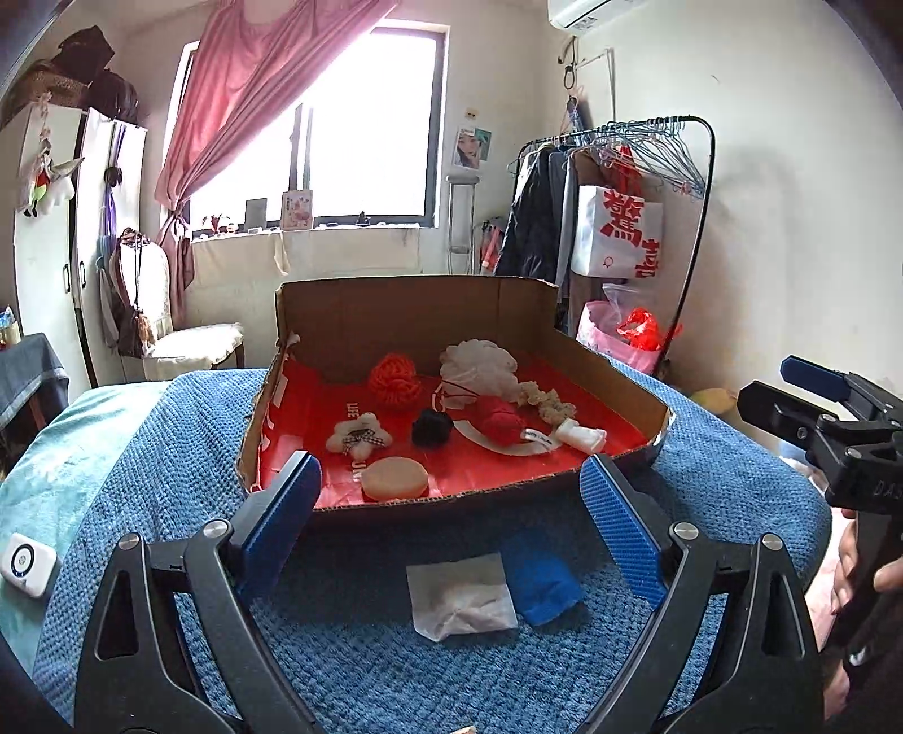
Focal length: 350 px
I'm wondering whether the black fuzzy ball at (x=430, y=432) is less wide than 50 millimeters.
yes

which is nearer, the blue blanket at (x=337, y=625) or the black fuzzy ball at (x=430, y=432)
The blue blanket.

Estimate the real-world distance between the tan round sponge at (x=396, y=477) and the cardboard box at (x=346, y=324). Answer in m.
It's about 0.222 meters.

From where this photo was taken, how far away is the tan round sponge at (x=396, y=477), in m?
Close to 0.269 meters.

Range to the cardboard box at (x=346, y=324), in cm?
I'd say 42.0 centimeters.

